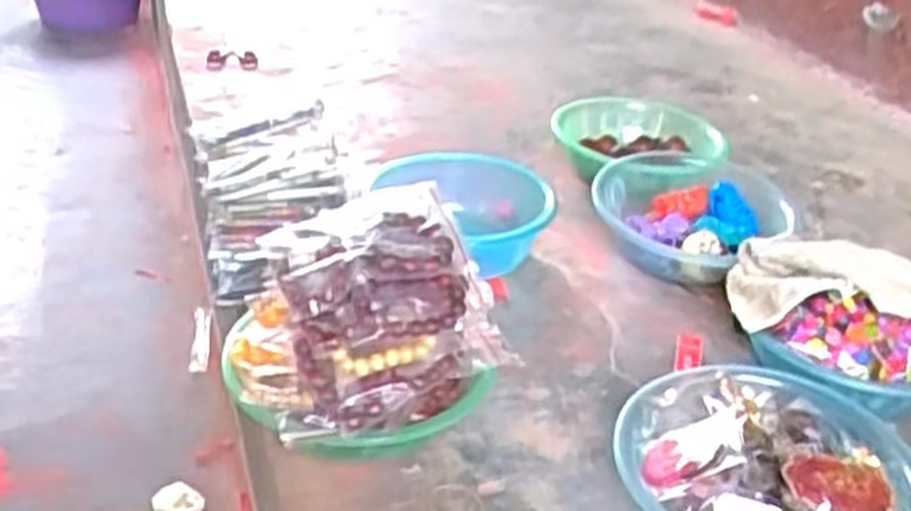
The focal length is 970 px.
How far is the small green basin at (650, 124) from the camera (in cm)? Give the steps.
Endpoints: (565, 152), (714, 126)
Physical size: about 20.1 cm
Size in the image = sqrt((714 - 565)^2 + (152 - 126)^2) = 151 px
Depth = focal length * physical size / size in the image = 970 * 20.1 / 151 = 129.1 cm
